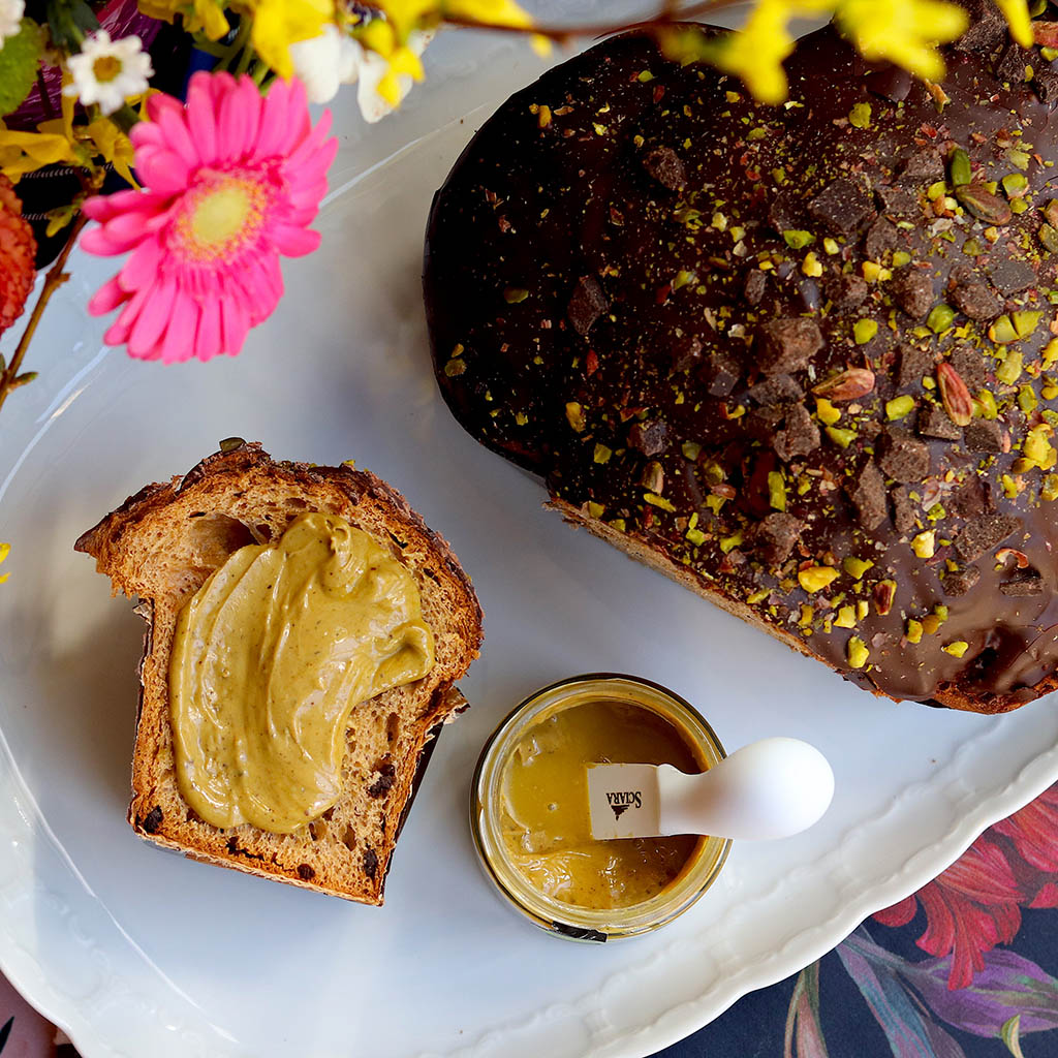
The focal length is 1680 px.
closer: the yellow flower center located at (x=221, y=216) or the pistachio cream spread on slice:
The yellow flower center.
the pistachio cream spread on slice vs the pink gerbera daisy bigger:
The pistachio cream spread on slice.
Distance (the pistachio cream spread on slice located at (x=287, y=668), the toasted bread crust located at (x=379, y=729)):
4.6cm.
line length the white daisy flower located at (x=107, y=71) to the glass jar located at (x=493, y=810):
26.5cm.
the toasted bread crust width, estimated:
10.1cm.
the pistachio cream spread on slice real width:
5.6cm.
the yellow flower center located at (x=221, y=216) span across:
2.2cm.
